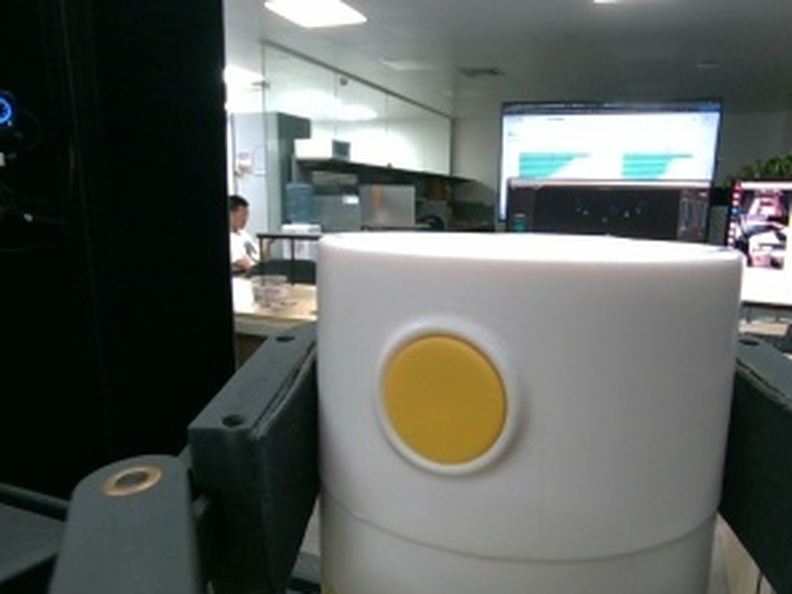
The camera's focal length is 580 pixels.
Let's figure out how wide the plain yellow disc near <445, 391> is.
1.4 cm.
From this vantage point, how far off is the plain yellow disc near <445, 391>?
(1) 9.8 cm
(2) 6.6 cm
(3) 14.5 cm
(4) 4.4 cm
2
